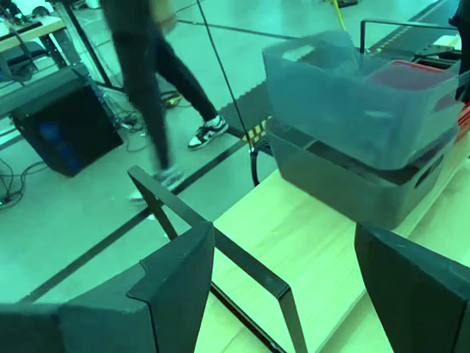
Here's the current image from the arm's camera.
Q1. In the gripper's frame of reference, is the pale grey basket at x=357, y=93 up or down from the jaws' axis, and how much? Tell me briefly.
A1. Roughly 0.032 metres up.

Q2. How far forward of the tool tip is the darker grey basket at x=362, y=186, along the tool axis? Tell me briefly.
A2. Around 0.213 metres forward.

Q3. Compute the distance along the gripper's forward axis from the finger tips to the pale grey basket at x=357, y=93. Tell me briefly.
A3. I'd say 0.186 metres.

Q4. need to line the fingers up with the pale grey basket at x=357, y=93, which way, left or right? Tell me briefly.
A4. Should be right.

